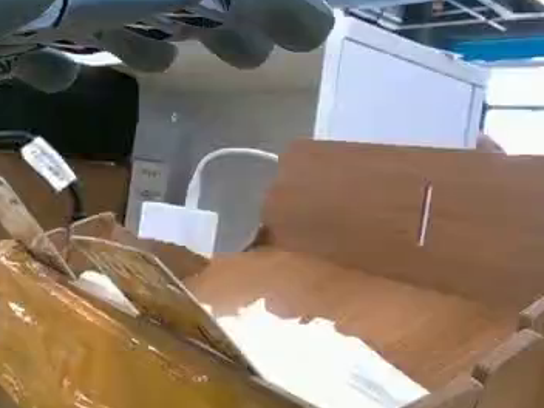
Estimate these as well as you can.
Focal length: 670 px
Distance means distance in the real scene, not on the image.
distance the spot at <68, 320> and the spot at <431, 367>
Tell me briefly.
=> 12.2 cm
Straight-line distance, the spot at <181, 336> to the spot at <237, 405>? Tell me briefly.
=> Around 2.9 cm, point to point.
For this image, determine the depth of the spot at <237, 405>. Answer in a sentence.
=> It's roughly 15.5 cm from the lens.
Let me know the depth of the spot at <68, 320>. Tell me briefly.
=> Roughly 21.6 cm from the viewpoint.
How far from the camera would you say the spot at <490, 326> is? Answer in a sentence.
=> It's about 26.3 cm away.
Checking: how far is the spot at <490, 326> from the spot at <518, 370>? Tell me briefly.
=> Roughly 10.8 cm in a straight line.
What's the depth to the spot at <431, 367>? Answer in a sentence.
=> The depth is 23.6 cm.
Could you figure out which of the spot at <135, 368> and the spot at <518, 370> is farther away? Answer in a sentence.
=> The spot at <135, 368>, it's more distant.
